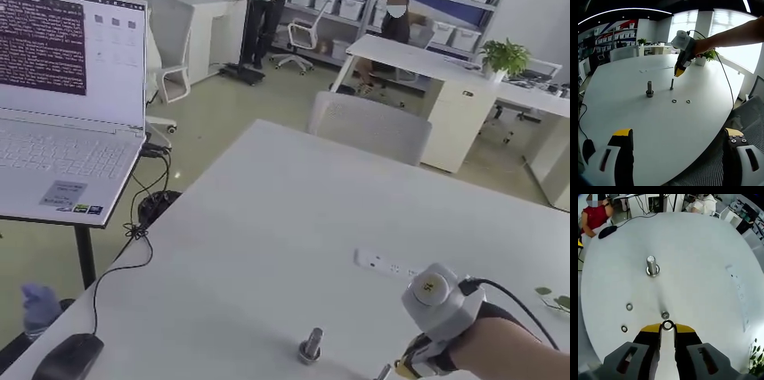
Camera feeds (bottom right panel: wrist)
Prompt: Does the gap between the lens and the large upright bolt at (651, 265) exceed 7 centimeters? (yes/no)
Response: Yes.

